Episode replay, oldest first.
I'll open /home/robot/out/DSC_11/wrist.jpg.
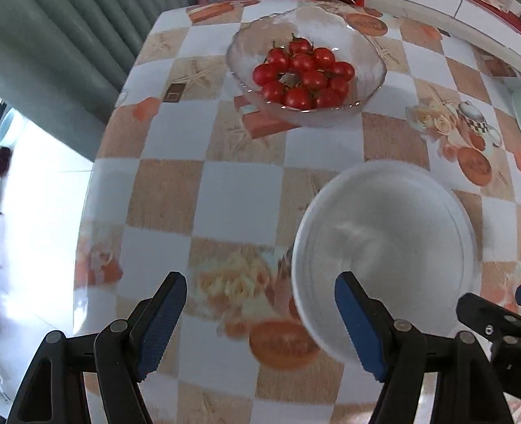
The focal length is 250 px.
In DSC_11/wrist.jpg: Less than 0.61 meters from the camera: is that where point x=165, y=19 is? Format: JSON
{"result": true}
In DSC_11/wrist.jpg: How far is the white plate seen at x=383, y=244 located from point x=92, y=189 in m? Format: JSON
{"result_m": 0.315}
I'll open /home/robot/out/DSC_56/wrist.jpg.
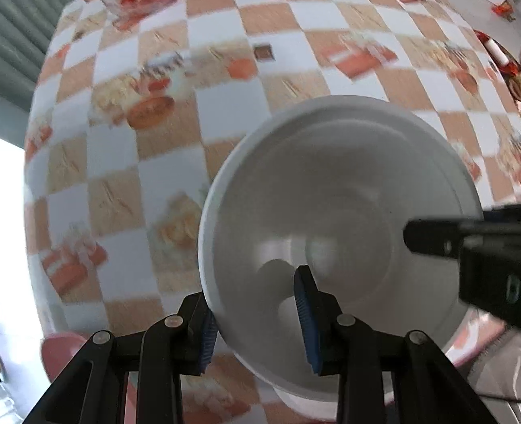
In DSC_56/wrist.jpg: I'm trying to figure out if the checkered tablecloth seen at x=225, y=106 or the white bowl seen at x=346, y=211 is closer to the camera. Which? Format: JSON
{"result": "white bowl"}
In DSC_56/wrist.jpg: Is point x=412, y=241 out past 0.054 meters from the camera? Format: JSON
{"result": true}
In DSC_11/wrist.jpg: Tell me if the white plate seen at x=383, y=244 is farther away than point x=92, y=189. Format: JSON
{"result": false}
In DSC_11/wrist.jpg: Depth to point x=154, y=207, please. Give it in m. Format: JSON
{"result_m": 0.234}
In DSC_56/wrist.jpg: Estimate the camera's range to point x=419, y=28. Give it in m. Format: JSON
{"result_m": 0.256}
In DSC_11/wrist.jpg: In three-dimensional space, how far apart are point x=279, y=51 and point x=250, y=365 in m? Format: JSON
{"result_m": 0.311}
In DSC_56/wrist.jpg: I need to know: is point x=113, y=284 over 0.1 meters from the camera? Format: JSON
{"result": true}
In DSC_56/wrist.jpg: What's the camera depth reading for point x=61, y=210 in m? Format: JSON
{"result_m": 0.225}
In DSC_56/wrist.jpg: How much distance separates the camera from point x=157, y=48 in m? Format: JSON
{"result_m": 0.250}
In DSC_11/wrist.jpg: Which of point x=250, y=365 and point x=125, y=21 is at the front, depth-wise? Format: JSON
{"result": "point x=250, y=365"}
